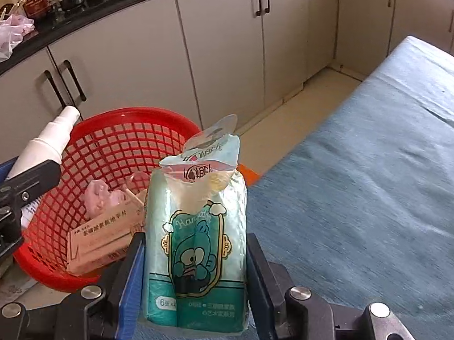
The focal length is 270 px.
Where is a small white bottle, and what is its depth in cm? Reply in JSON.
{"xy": [49, 145], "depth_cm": 16.8}
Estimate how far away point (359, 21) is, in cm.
118.7
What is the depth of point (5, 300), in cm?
80.5
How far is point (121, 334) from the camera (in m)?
0.066
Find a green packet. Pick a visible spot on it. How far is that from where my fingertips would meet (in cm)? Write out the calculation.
Where the fingertips would meet: at (194, 244), depth ≈ 12.9 cm
Green packet: at (196, 254), depth ≈ 10.2 cm
Forward = object depth - fingertip depth = 10.2 - 12.9 = -2.7 cm
Right of the fingertips ≈ 0.0 cm
Down from the fingertips ≈ -0.4 cm
Straight-line distance = √(forward² + right² + down²) = √((-2.7)² + 0.0² + (-0.4)²) = 2.7 cm
